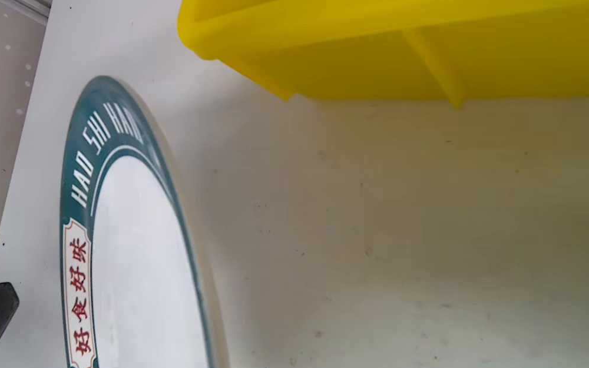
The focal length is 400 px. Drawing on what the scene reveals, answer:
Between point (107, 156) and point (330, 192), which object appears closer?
point (107, 156)

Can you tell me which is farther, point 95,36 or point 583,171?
point 95,36

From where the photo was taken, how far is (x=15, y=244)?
0.494 meters

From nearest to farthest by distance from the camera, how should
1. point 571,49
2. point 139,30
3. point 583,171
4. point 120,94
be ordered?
point 120,94
point 571,49
point 583,171
point 139,30

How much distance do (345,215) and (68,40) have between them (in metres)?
0.517

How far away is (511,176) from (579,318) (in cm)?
5.6

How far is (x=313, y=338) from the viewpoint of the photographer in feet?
0.717

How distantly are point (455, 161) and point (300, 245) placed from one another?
0.299 ft

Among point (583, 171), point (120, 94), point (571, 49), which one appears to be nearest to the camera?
point (120, 94)

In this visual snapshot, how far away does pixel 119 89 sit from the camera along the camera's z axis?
118 mm

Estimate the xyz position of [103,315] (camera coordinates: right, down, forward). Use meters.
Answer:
(-0.096, 0.062, 0.185)

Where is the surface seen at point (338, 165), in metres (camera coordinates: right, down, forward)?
(0.023, -0.010, 0.236)

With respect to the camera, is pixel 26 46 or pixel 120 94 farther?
pixel 26 46

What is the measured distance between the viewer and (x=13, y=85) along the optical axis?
0.627 m

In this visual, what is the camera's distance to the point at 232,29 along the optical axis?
0.166 meters

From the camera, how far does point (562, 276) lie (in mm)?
169

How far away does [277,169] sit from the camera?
0.261 meters

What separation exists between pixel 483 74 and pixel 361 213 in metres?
0.083

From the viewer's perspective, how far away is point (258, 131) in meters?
0.278

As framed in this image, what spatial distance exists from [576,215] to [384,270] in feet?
0.254

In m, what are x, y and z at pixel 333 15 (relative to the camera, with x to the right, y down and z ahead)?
(0.012, -0.053, 0.138)

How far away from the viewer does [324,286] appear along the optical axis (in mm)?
223

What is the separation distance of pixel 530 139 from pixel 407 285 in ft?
0.257
